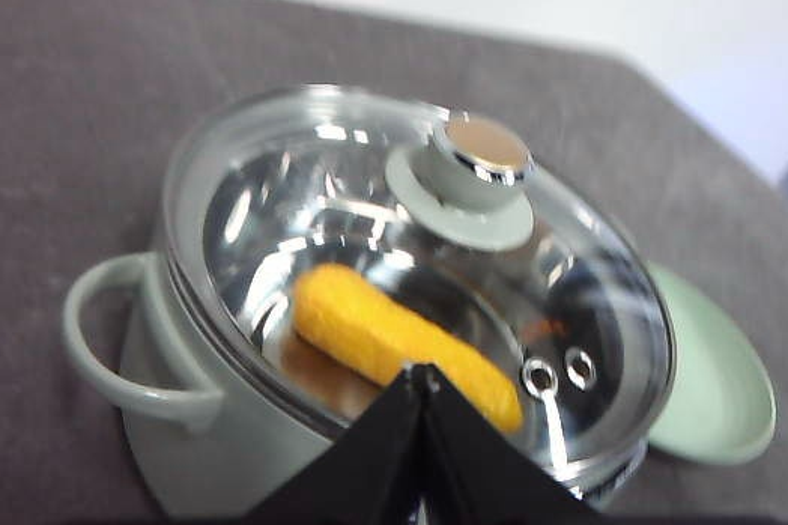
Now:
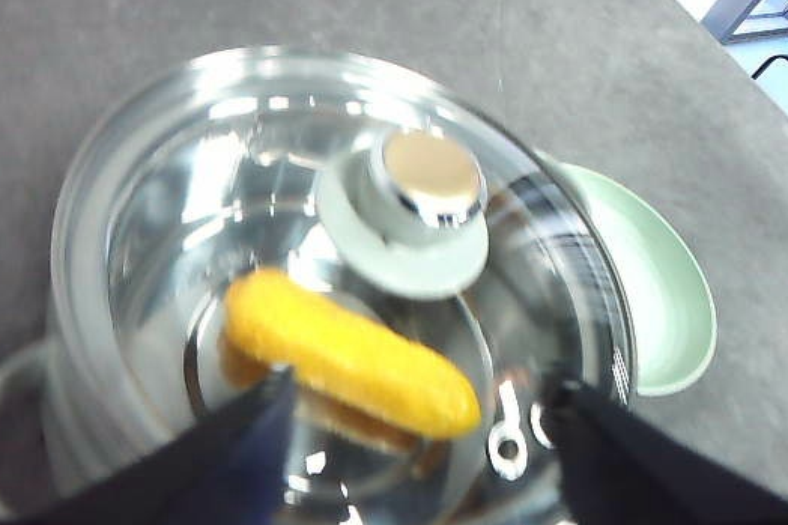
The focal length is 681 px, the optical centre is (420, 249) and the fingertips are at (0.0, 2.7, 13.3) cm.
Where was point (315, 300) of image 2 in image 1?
[374, 293]
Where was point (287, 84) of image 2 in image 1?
[369, 120]
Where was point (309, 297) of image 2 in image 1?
[369, 289]
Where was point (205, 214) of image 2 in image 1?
[289, 231]
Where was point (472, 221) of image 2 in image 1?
[521, 194]
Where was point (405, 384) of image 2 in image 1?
[450, 371]
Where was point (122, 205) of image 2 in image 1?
[226, 176]
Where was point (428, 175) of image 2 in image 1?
[483, 149]
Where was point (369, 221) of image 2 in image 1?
[430, 187]
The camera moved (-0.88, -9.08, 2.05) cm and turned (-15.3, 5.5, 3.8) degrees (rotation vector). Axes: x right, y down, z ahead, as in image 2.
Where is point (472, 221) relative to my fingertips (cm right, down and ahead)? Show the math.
Match in image 1: (521, 194)
Lens distortion: small
Without the rotation = (521, 194) rotated by (15.3, -5.5, -3.8) degrees = (448, -1)
Disparity in y = -1 - 221 = -222 px
Pixels from centre = -1 - 249 = -250 px
Depth = (focal length × move down - pixels from centre × move ahead) / disparity = (681 × (-9.08) - (-250) × 2.05) / (-222) = (-6183.48 - (-512.5)) / (-222) = -5670.98 / (-222) = 25.5 cm
Right of the camera = (x - centre x) × depth / focal length = (472 - 420) × 25.5 / 681 = 1.9 cm
Down from the camera = (y - centre y) × depth / focal length = (221 - 249) × 25.5 / 681 = -1.0 cm
Offset = (right, down, depth) - fingertips = (1.9, -1.0, 25.5) - (0.0, 2.7, 13.3) = (1.9, -3.7, 12.2) cm
Between the fingers? no
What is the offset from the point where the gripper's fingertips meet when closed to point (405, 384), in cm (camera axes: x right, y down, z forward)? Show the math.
Match in image 1: (450, 371)
Lens distortion: small
Without the rotation = (450, 371) rotated by (15.3, -5.5, -3.8) degrees = (386, 188)
Disparity in y = 188 - 384 = -196 px
Pixels from centre = 188 - 249 = -61 px
Depth = (focal length × move down - pixels from centre × move ahead) / disparity = (681 × (-9.08) - (-61) × 2.05) / (-196) = (-6183.48 - (-125.05)) / (-196) = -6058.43 / (-196) = 30.9 cm
Right of the camera = (x - centre x) × depth / focal length = (405 - 420) × 30.9 / 681 = -0.7 cm
Down from the camera = (y - centre y) × depth / focal length = (384 - 249) × 30.9 / 681 = 6.1 cm
Offset = (right, down, depth) - fingertips = (-0.7, 6.1, 30.9) - (0.0, 2.7, 13.3) = (-0.7, 3.4, 17.6) cm
Between the fingers? no
